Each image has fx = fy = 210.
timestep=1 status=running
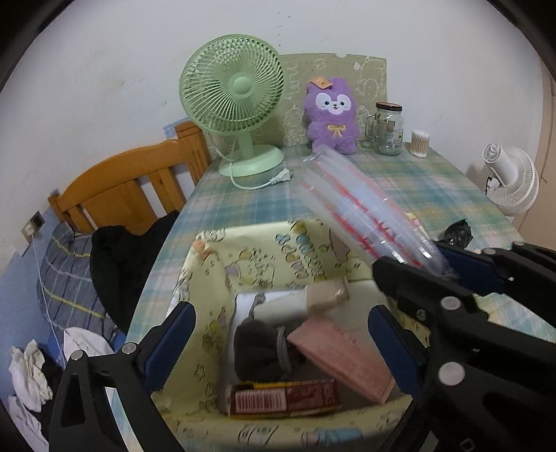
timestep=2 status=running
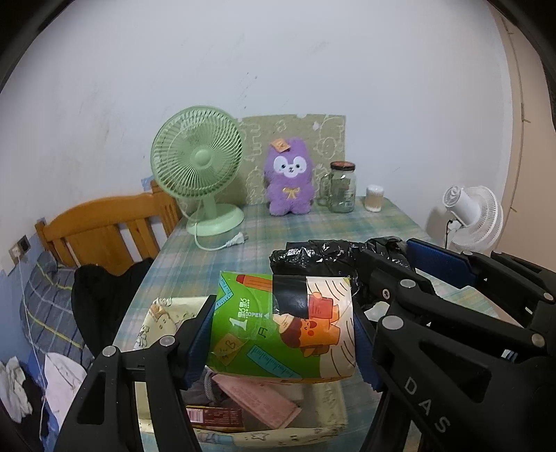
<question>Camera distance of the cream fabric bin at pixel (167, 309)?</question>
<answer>roughly 225 millimetres</answer>
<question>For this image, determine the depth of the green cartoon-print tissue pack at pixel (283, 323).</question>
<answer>roughly 95 millimetres</answer>
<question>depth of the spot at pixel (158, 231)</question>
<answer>roughly 691 millimetres</answer>
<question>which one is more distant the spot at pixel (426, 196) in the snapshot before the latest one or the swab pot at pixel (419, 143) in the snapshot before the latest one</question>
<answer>the swab pot at pixel (419, 143) in the snapshot before the latest one</answer>
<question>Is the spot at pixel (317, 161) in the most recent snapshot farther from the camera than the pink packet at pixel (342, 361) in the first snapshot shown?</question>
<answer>yes</answer>
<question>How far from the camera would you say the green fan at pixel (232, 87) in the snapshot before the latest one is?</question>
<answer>roughly 298 millimetres</answer>
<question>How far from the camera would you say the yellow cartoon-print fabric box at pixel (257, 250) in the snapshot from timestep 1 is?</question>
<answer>roughly 183 millimetres</answer>
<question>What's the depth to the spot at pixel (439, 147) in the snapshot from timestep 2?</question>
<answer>roughly 603 millimetres</answer>
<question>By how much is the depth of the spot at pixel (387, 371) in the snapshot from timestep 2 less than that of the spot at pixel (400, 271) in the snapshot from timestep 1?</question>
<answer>27 millimetres</answer>
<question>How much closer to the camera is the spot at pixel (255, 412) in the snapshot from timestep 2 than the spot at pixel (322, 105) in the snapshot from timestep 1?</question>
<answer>283 millimetres</answer>
